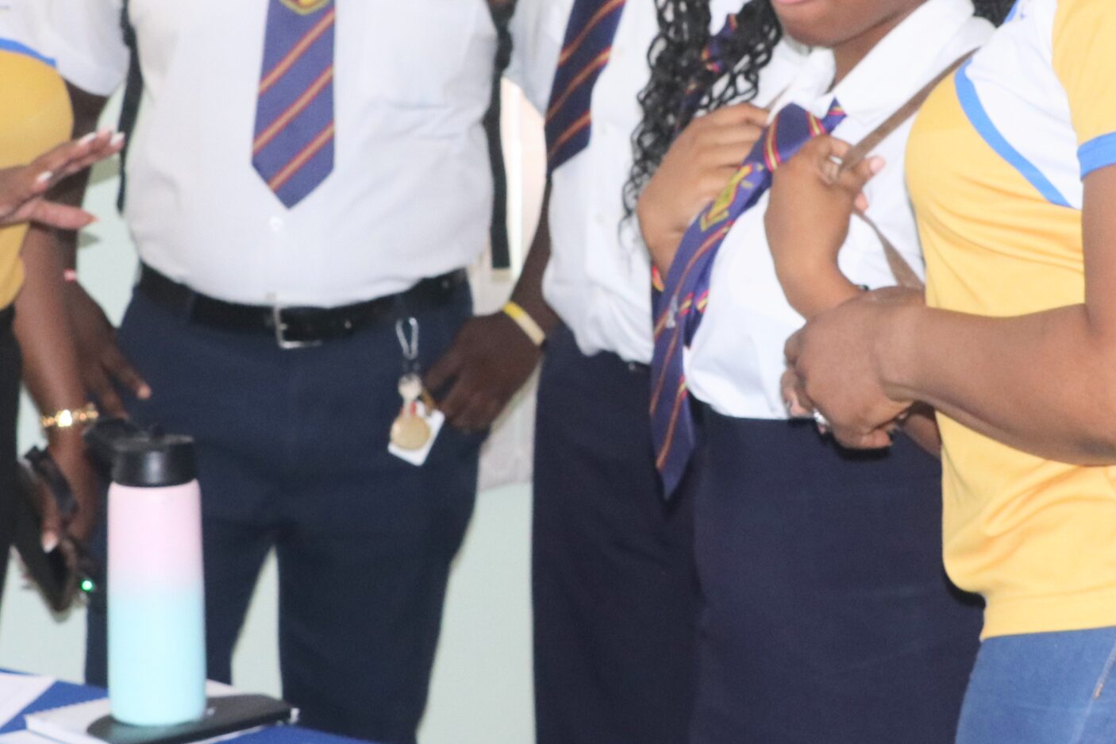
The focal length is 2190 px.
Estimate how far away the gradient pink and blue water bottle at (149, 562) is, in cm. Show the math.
Edges: (151, 433), (155, 725)
True span ≈ 24.2 cm
Apparent span = √((155 - 151)² + (725 - 433)²) = 292 px
Distance from the camera = focal length · true span / apparent span = 2190 · 24.2 / 292 = 181.5 cm
